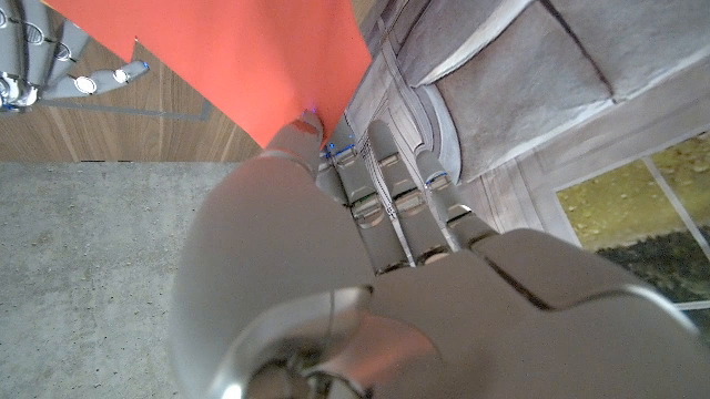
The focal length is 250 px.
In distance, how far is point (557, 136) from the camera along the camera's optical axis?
0.308m

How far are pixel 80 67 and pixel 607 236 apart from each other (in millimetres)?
809

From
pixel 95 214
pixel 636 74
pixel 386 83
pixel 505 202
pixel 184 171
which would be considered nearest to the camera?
pixel 636 74

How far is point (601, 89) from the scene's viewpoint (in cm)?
27.5

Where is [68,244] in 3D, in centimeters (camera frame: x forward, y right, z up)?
(58.6, -66.9, -8.5)

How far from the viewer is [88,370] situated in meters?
0.544

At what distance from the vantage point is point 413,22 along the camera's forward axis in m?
0.425

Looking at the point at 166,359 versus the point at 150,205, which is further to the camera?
the point at 150,205

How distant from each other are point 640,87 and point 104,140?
965 millimetres

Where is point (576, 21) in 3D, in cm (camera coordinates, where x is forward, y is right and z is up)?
(28.3, 26.0, 19.4)

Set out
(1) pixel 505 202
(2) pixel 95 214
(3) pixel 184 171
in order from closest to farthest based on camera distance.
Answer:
(1) pixel 505 202 < (2) pixel 95 214 < (3) pixel 184 171

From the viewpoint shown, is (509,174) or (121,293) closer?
(509,174)

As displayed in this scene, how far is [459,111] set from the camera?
1.334 ft

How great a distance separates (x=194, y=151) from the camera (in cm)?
75.8

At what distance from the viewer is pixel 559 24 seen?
0.293 m

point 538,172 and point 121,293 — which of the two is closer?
point 538,172

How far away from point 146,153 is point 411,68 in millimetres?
735

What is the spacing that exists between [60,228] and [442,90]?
0.892 meters

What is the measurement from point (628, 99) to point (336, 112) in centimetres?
33.3

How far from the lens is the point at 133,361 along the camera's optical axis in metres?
0.587

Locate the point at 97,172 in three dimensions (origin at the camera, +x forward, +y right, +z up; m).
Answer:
(0.660, -0.676, 0.082)

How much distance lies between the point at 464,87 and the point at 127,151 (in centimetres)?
82.9

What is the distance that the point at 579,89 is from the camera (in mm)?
289
